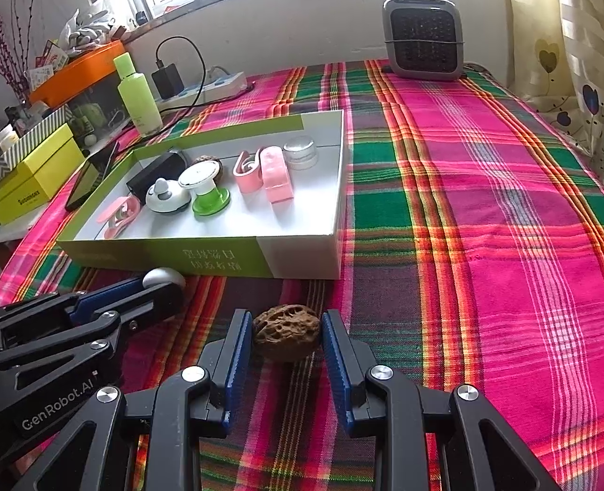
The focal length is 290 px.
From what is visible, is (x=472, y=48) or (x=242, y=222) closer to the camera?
(x=242, y=222)

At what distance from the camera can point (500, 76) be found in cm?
48.4

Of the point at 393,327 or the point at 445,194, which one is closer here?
the point at 393,327

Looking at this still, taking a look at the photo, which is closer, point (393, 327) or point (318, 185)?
point (393, 327)

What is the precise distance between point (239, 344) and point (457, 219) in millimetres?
153

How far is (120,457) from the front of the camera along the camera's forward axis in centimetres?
4.6

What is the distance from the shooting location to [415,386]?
73 mm

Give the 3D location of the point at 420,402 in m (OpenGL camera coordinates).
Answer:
(0.033, -0.042, -0.065)

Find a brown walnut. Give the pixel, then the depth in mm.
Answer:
(287, 338), 112 mm

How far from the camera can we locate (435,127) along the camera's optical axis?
0.25m

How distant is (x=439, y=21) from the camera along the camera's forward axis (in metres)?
0.28

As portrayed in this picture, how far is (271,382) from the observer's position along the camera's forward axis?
126 mm

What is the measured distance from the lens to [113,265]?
0.635 feet

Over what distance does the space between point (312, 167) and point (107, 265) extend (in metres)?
0.19

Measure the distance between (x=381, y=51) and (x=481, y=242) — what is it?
56.3cm

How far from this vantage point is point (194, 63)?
1.889 feet

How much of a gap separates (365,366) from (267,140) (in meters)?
0.22

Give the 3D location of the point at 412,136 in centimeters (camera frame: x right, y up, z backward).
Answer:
(10.4, 10.0, -24.1)
